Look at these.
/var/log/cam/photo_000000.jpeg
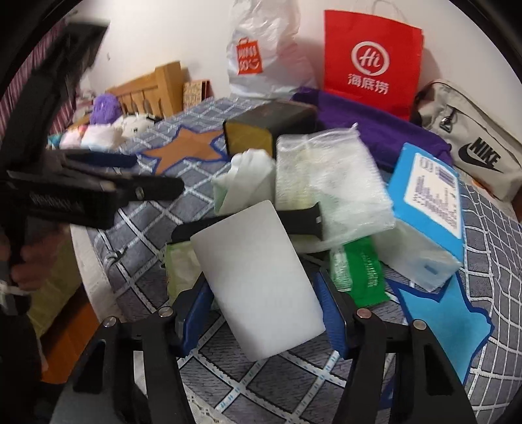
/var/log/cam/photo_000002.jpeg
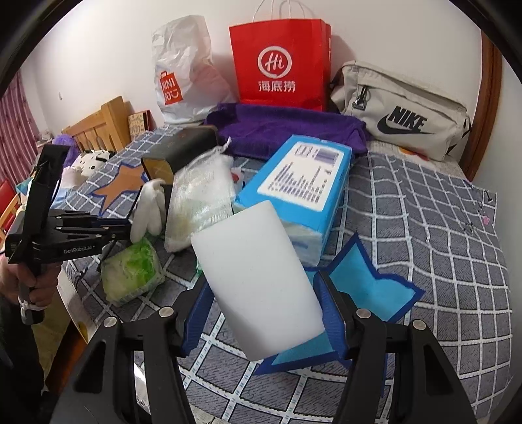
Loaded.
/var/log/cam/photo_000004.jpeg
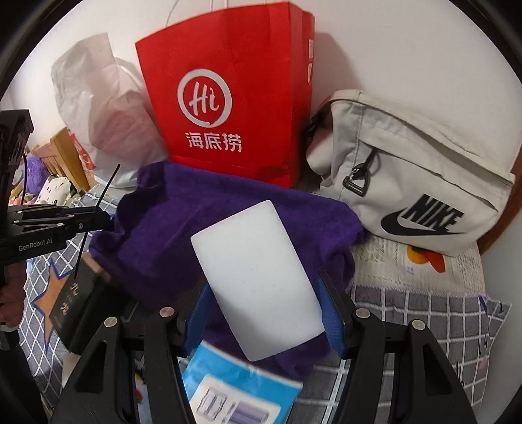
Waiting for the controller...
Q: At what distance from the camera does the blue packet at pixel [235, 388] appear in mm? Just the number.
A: 109
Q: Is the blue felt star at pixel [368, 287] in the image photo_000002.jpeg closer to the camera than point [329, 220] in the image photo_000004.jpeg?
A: Yes.
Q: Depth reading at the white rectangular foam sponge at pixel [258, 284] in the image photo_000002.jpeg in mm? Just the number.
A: 97
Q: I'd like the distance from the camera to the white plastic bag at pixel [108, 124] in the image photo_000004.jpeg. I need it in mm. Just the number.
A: 228
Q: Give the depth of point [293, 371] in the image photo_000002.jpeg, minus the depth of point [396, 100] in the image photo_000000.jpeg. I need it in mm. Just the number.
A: -191
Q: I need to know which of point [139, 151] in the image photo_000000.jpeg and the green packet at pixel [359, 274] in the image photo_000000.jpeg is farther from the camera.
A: point [139, 151] in the image photo_000000.jpeg
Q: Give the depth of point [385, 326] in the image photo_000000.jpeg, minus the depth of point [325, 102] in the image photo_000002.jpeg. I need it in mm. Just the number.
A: -350
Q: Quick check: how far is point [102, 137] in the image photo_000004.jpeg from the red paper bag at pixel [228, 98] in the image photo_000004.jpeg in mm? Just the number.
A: 229
